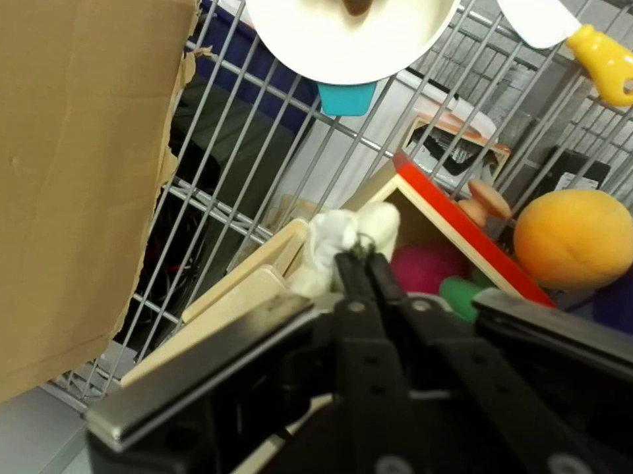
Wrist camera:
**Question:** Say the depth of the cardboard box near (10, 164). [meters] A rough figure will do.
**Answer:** 0.27m

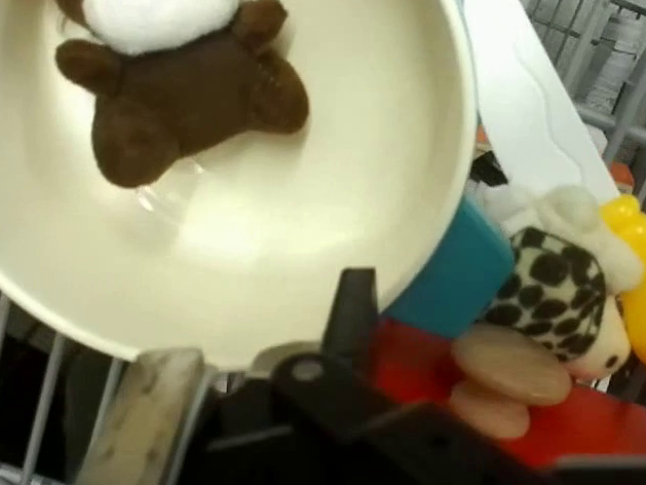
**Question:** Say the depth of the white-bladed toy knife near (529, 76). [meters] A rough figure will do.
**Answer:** 0.20m

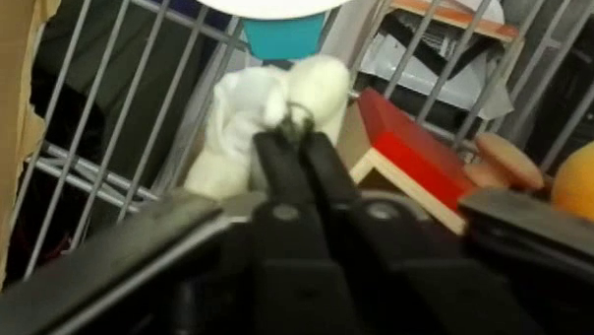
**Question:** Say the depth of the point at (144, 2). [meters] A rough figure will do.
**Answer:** 0.37m

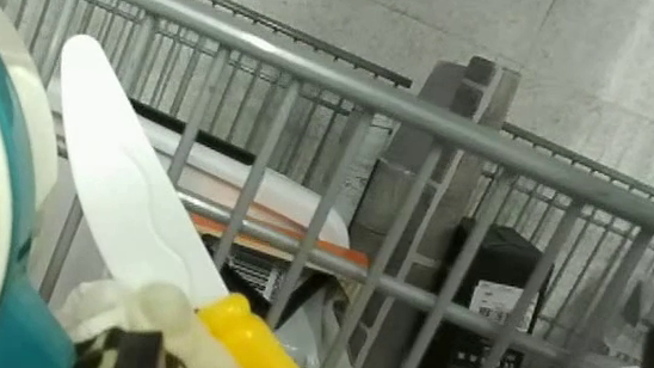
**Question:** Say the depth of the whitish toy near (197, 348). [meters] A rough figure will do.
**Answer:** 0.21m

